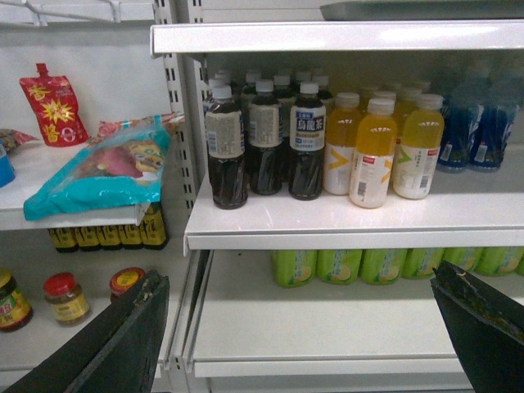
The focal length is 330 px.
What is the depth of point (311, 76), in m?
0.58
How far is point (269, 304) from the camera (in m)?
0.74
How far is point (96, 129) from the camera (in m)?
0.78
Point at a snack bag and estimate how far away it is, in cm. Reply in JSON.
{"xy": [50, 94], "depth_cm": 69.8}
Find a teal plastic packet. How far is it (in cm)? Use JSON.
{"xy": [115, 172], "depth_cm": 51.4}
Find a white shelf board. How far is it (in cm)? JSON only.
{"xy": [37, 161], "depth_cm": 67.1}
